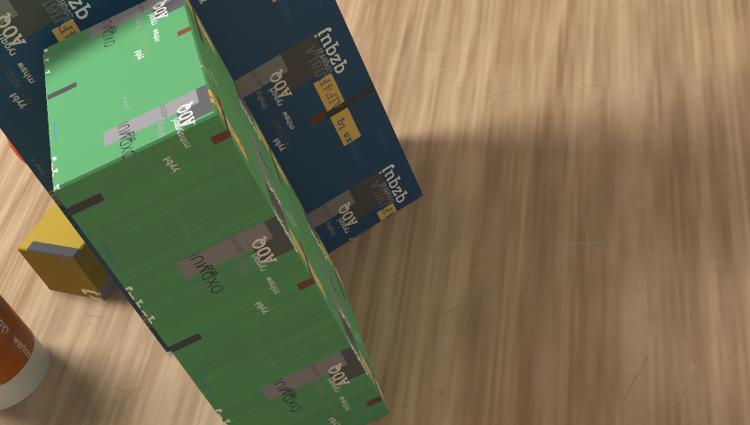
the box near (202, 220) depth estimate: 43 centimeters.
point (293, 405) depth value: 49 centimeters.
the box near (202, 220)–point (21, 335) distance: 22 centimeters.
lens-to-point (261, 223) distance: 43 centimeters.
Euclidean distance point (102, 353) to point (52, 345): 4 centimeters.
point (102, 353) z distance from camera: 61 centimeters.
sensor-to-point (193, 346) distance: 46 centimeters.
